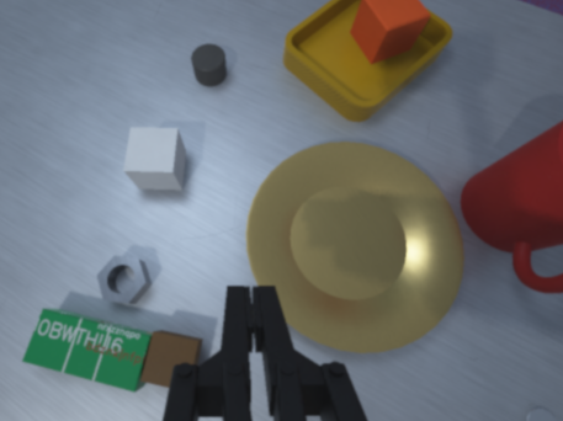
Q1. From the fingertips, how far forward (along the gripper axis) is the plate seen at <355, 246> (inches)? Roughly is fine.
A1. 4 inches

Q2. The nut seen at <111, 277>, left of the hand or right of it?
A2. left

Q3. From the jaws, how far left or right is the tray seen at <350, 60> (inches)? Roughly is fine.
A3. right 4 inches

